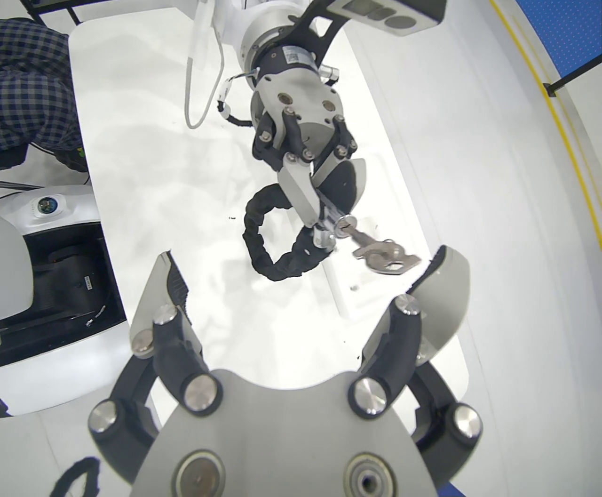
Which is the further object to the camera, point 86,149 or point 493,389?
point 493,389

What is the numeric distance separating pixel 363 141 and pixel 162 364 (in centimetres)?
52.3

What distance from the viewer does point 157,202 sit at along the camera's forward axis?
38.5cm

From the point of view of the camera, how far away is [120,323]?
570 millimetres

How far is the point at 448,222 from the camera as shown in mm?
1270

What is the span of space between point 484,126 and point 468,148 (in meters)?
0.28

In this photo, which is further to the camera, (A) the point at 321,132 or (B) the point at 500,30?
(B) the point at 500,30

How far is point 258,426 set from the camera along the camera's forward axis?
0.175 ft

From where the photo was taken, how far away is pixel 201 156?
411 millimetres

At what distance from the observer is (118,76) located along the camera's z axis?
15.39 inches

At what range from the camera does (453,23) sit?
5.031ft

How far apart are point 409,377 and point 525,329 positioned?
6.509 feet

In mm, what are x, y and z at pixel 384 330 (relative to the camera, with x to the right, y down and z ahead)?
(32, 32, 77)

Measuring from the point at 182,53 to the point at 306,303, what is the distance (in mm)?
549

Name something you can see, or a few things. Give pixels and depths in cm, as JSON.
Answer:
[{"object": "small white sticker", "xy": [293, 55], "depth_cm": 18.2}, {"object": "white tag", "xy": [87, 282], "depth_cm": 62.2}]

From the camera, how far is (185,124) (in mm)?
410

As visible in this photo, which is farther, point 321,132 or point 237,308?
point 237,308

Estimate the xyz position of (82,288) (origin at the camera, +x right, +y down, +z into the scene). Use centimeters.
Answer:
(-60.7, 14.0, 61.5)
